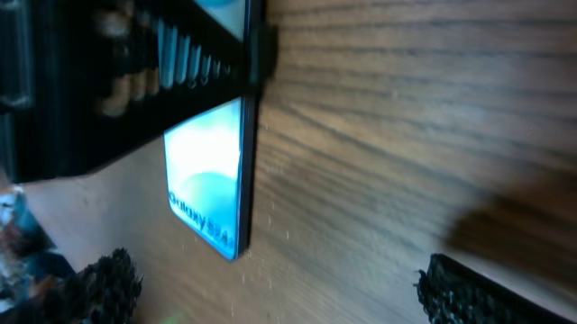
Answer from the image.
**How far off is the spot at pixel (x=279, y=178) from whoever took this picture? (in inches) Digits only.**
5.7

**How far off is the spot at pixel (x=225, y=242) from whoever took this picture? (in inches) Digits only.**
6.8

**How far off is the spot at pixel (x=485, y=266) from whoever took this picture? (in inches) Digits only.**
3.8

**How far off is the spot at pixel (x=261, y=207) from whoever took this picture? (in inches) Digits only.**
6.3

